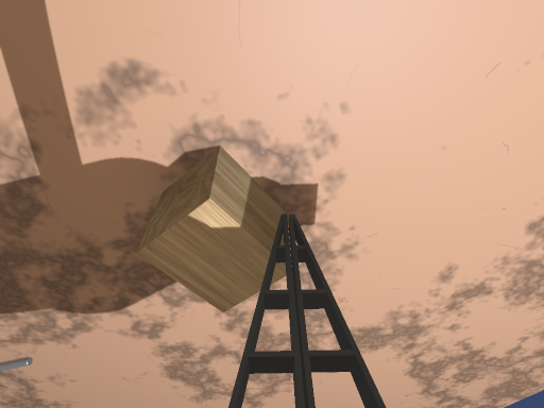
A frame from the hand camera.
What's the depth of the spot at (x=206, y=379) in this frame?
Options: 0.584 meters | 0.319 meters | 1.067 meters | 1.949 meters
0.319 meters
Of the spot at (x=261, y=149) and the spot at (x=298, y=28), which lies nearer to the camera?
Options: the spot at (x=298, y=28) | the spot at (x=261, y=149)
the spot at (x=298, y=28)
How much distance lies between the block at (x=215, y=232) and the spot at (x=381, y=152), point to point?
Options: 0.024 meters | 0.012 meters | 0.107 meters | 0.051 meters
0.107 meters
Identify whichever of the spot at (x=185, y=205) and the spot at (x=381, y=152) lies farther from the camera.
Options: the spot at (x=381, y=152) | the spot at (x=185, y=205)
the spot at (x=381, y=152)
